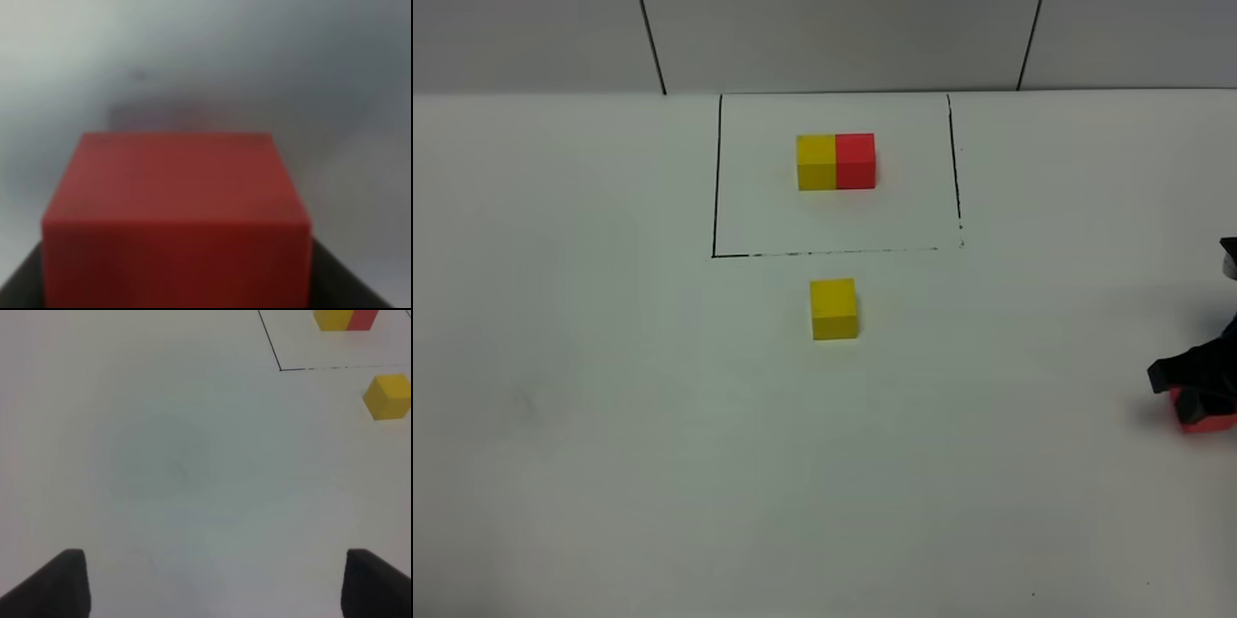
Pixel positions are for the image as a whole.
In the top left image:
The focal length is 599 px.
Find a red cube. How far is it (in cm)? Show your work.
Pixel: (175, 242)
Edges: (42, 241), (310, 241)
Size in pixels = 310 - 42 = 268 px
True size: about 4.5 cm
Distance from the camera = focal length * true size / size in pixels = 599 * 4.5 / 268 = 10.1 cm
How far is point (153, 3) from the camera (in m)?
0.12
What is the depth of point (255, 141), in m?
0.13
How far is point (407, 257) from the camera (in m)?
0.14
